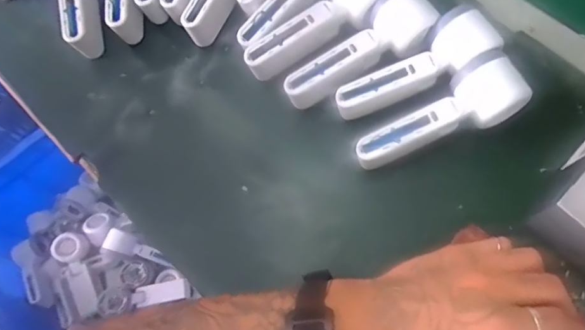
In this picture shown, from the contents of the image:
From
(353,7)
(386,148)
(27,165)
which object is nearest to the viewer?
(386,148)

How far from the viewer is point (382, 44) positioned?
1.325 ft

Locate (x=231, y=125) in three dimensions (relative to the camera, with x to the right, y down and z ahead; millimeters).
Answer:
(-59, -40, 441)

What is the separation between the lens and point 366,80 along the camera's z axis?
391mm

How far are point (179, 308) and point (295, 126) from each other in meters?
0.194

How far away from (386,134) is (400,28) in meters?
0.117

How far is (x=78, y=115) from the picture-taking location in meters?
0.470

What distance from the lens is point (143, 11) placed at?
45.5cm

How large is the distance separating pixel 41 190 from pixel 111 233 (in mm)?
169

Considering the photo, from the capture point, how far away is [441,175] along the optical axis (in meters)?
0.403

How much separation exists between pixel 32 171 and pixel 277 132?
628mm

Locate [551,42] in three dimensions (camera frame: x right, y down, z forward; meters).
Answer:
(0.275, -0.130, 0.418)

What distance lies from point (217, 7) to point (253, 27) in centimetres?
4.9

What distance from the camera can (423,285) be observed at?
11.54 inches

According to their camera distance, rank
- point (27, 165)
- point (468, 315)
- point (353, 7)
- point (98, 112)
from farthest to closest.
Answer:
point (27, 165) → point (98, 112) → point (353, 7) → point (468, 315)

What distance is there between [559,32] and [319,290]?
14.23 inches

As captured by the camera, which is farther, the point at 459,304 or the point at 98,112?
the point at 98,112

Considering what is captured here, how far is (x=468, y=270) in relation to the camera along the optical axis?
28.6 centimetres

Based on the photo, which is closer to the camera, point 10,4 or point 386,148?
point 386,148

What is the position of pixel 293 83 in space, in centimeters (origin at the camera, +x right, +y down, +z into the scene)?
(0.3, -7.7, 40.6)

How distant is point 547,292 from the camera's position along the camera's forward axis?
27.4 centimetres

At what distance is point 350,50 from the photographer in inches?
15.76

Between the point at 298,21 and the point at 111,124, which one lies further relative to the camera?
the point at 111,124
